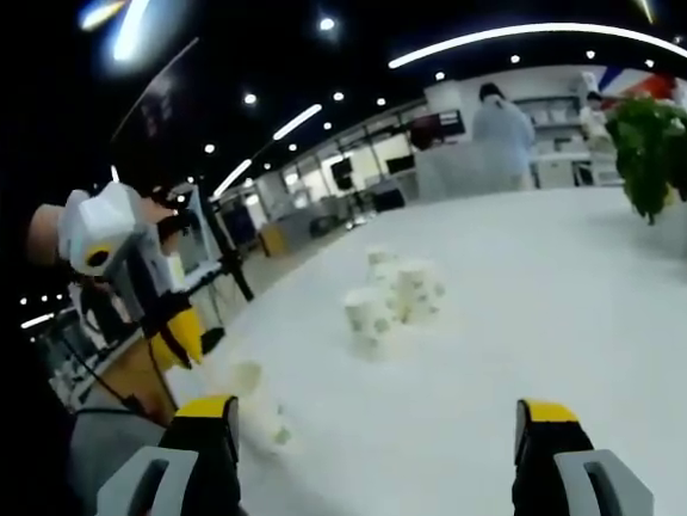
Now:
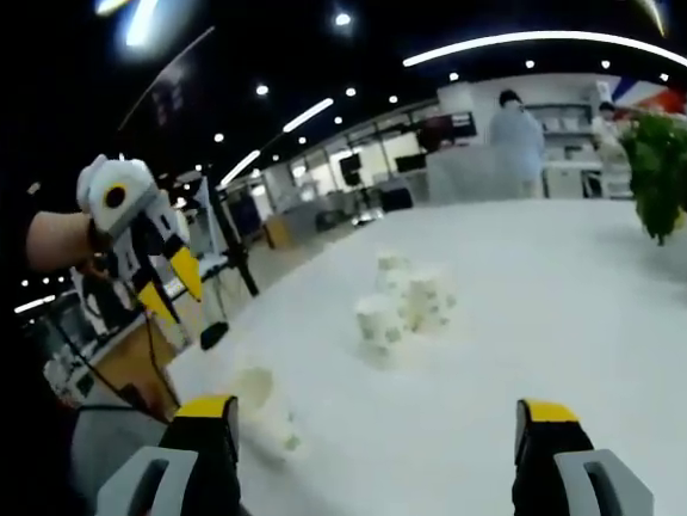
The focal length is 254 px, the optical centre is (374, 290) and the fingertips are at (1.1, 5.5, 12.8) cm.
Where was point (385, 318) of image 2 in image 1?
[373, 309]
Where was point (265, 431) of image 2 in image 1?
[256, 425]
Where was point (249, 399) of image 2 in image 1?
[243, 393]
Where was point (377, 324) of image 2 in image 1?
[365, 315]
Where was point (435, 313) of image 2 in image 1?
[424, 302]
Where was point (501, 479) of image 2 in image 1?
[497, 473]
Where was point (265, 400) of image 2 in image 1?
[253, 391]
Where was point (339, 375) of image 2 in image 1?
[330, 370]
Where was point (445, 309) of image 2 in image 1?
[434, 298]
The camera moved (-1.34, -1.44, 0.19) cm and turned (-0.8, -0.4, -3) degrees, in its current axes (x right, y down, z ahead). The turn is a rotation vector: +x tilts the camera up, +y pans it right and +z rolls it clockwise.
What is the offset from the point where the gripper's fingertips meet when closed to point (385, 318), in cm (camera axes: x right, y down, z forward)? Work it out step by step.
In image 1: (373, 309)
Lens distortion: small
With the camera's turn undone = (373, 309) rotated by (0.8, 0.4, 3) degrees = (374, 305)
Parallax in y = 305 − 318 = -13 px
Pixels from centre = 305 − 290 = 15 px
Depth = (focal length × move down − pixels from centre × move ahead) / parallax = (254 × (-1.44) − 15 × 0.19) / (-13) = (-365.76 − 2.85) / (-13) = -368.61 / (-13) = 28.4 cm
Right of the camera = (x − centre x) × depth / focal length = (385 − 374) × 28.4 / 254 = 1.2 cm
Down from the camera = (y − centre y) × depth / focal length = (318 − 290) × 28.4 / 254 = 3.1 cm
From the fingertips = (right, down, depth) − fingertips = (1.2, 3.1, 28.4) − (1.1, 5.5, 12.8) = (0.1, -2.4, 15.6) cm
Between the fingers? no
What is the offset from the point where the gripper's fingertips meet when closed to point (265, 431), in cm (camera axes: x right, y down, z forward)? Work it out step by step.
In image 1: (256, 425)
Lens distortion: too large to triangulate
Depth ≈ 17.5 cm
Right of the camera ≈ -9.2 cm
Down from the camera ≈ 11.9 cm
From the fingertips = (right, down, depth) − fingertips = (-9.2, 11.9, 17.5) − (1.1, 5.5, 12.8) = (-10.3, 6.4, 4.7) cm
Between the fingers? no
